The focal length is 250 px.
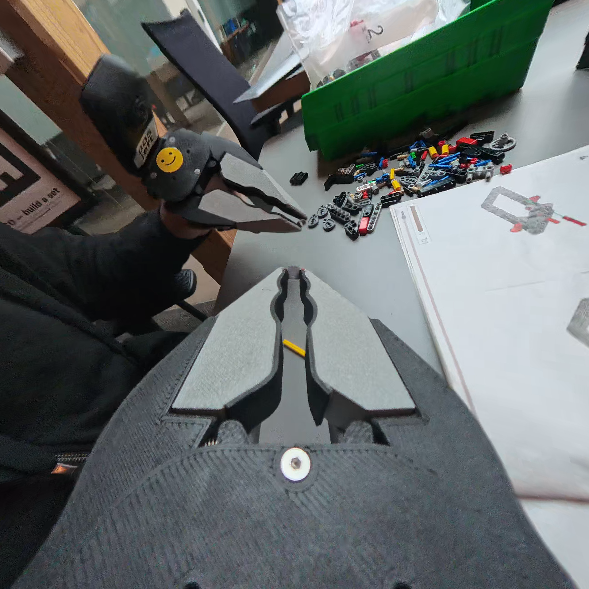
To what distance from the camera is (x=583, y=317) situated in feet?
0.528

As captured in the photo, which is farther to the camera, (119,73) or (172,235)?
(172,235)

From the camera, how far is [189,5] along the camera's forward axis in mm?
3494

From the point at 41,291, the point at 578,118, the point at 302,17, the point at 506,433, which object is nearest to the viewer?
the point at 506,433

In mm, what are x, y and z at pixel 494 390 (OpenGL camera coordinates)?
(126, -60, -155)

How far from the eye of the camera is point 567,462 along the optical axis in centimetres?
12.6

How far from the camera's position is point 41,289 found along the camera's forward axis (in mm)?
312

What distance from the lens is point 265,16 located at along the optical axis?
178.64 inches

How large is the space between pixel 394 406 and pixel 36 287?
420 millimetres

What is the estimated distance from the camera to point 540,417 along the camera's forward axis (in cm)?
14.0

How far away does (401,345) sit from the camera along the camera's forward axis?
3.31 inches

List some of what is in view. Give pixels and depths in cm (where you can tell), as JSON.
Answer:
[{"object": "clear plastic bag", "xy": [337, 35]}, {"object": "green bin", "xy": [424, 79], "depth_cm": 31.6}, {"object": "open instruction booklet", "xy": [510, 302], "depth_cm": 18.4}]

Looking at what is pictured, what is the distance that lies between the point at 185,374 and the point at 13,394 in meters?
0.282

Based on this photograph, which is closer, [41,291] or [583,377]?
[583,377]

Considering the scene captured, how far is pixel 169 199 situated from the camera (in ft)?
0.773

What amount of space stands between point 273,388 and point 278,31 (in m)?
6.753

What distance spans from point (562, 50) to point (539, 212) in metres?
0.317

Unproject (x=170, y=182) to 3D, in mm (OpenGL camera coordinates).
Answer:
(-119, 108, -237)
